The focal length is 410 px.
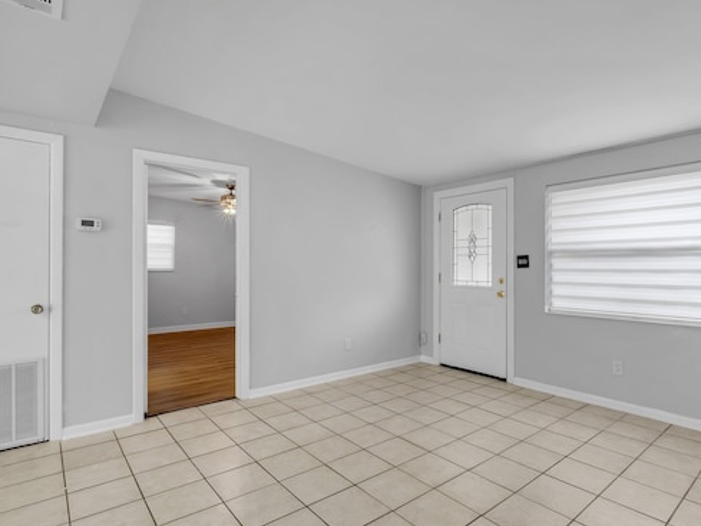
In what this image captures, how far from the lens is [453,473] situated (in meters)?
2.43

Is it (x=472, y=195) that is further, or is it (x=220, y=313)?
(x=220, y=313)

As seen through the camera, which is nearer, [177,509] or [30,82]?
[177,509]

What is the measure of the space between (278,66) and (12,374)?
281 cm

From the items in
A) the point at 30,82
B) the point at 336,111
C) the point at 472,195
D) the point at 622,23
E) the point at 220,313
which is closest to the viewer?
the point at 622,23

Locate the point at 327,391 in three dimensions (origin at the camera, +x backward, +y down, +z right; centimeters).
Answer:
(-414, 132, -22)

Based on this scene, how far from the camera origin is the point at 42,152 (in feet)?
10.3

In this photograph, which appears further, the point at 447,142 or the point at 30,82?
the point at 447,142

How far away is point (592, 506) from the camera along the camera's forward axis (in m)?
2.04

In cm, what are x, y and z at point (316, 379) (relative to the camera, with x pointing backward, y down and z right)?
(-440, 126, -36)

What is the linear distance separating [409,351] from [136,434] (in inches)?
127

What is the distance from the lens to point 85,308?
3.25m

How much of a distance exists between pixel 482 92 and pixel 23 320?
361cm

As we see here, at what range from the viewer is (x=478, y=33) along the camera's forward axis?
2243 millimetres

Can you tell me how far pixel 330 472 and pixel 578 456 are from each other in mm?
1660

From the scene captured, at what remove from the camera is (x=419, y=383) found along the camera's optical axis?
14.4 feet

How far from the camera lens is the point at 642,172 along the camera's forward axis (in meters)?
3.32

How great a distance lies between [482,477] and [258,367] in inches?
93.5

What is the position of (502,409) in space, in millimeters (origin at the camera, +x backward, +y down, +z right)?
(-3518, 1313, 1368)

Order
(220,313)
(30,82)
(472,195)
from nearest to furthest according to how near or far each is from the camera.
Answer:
(30,82)
(472,195)
(220,313)

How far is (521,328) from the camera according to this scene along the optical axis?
421 centimetres

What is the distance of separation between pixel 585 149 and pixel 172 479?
4111 millimetres

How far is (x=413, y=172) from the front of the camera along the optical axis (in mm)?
4850
